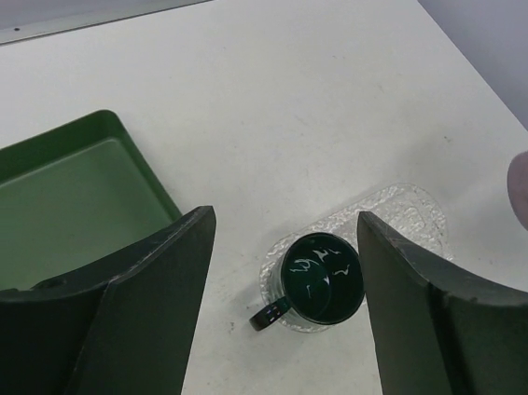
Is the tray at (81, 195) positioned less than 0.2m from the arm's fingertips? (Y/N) N
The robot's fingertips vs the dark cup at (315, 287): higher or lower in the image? The robot's fingertips are higher in the image.
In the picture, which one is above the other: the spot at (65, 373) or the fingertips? The fingertips appear above the spot at (65, 373) in the picture.
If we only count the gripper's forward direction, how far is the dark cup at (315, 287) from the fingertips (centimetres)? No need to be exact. 9cm along the approach axis.
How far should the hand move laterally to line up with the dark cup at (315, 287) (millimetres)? I'd say 26mm to the right.
